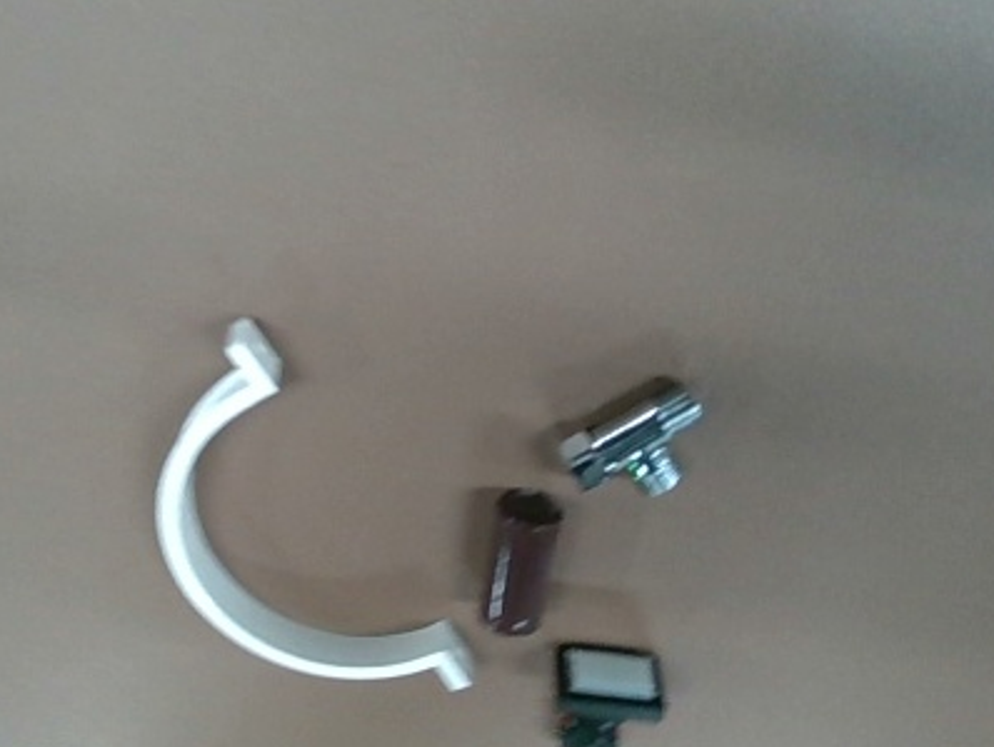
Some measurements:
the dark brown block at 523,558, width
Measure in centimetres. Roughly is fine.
around 3cm
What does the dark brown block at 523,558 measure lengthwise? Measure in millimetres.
around 67mm
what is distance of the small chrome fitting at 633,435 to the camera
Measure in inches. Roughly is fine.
around 16in
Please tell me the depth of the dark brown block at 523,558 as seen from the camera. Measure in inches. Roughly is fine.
around 16in
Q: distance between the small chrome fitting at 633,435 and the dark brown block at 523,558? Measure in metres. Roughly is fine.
around 0.07m
